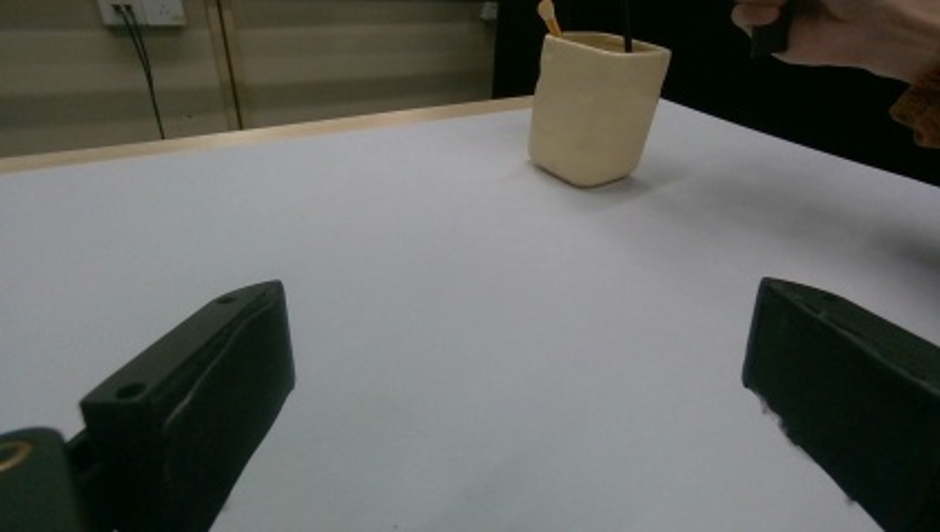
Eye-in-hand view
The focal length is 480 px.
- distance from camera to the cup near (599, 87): 36 cm.
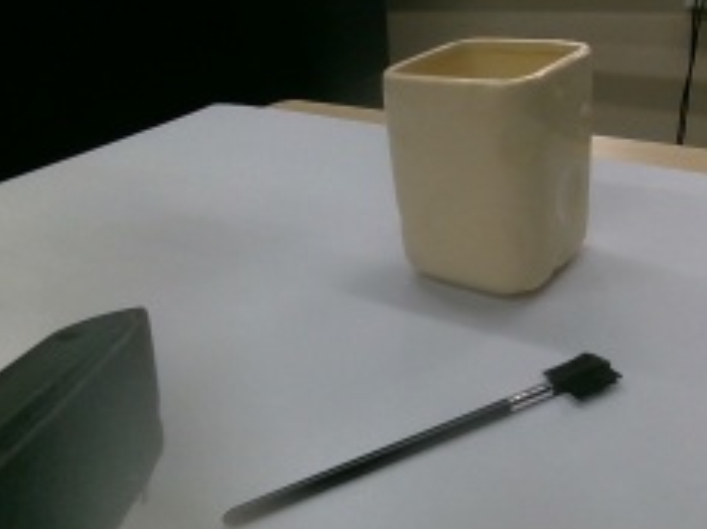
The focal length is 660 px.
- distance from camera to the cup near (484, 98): 28 cm.
